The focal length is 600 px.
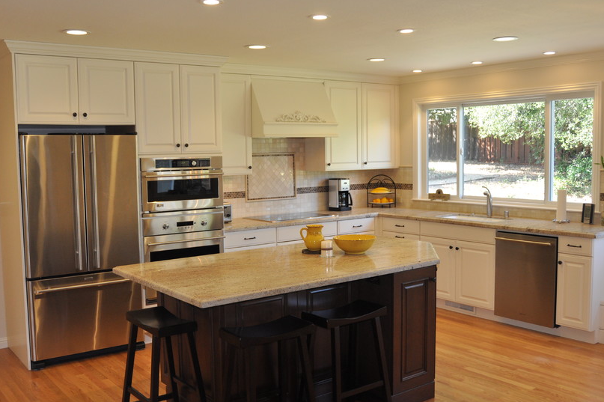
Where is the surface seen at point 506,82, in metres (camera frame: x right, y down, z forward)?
(1.97, -1.14, 5.77)

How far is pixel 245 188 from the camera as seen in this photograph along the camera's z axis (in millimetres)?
6008

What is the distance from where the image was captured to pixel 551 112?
554 cm

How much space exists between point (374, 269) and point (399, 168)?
146 inches

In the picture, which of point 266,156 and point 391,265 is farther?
point 266,156

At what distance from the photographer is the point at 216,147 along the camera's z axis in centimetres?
515

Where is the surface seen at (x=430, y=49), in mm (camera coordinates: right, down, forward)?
(1041, -1223, 4824)

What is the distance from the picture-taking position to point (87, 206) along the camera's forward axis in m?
4.49

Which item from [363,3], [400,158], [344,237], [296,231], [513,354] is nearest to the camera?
[363,3]

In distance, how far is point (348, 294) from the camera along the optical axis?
3.70 m

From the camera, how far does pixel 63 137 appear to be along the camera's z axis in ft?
14.3

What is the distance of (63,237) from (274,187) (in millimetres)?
2377

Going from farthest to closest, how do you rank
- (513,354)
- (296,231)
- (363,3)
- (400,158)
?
(400,158), (296,231), (513,354), (363,3)

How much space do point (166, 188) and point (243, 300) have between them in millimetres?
2207

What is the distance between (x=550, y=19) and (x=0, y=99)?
3.96 m

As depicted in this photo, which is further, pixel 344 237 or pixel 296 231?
pixel 296 231

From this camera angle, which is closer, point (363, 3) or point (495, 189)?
point (363, 3)

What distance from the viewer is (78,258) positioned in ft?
14.7

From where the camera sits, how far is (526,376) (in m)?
4.15

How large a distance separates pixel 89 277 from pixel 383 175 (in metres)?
3.70

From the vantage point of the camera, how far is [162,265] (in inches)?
140

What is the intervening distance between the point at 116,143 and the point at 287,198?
2210 mm

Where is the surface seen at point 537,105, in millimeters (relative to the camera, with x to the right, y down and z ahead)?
(2233, -907, 5665)
